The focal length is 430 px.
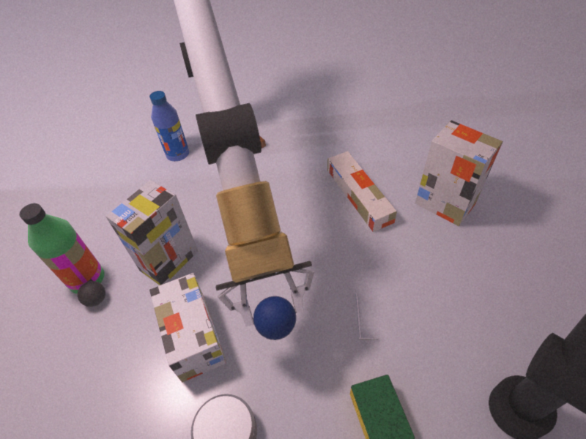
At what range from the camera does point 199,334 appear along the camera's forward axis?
23.72 inches

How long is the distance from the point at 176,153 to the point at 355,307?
505mm

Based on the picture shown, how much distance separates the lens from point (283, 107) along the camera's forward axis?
1035 mm

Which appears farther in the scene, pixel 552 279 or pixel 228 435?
pixel 552 279

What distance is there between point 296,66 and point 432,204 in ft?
1.874

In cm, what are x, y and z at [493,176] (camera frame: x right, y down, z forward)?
(40.4, -8.6, 86.0)

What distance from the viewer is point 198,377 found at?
0.638m

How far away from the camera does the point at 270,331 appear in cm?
53.7

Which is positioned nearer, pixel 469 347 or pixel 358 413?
pixel 358 413

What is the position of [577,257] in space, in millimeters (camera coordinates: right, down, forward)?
(490, 65, 735)

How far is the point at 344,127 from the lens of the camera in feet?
3.203

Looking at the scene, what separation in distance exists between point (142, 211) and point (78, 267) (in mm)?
159

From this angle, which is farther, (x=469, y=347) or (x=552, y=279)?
(x=552, y=279)

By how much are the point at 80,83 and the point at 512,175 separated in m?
1.084

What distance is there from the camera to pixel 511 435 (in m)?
0.562

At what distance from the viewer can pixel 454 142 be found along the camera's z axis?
69.6cm

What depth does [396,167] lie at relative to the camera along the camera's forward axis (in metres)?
0.889

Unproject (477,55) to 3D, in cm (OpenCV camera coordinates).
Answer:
(48.9, -43.6, 113.3)

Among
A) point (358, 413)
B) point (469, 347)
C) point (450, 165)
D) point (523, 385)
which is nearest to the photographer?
point (523, 385)

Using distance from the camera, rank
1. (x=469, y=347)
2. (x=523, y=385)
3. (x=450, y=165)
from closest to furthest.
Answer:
1. (x=523, y=385)
2. (x=469, y=347)
3. (x=450, y=165)

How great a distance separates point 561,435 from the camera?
22.31 inches

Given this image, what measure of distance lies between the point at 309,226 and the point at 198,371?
323mm

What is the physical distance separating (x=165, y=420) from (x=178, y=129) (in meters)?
0.550
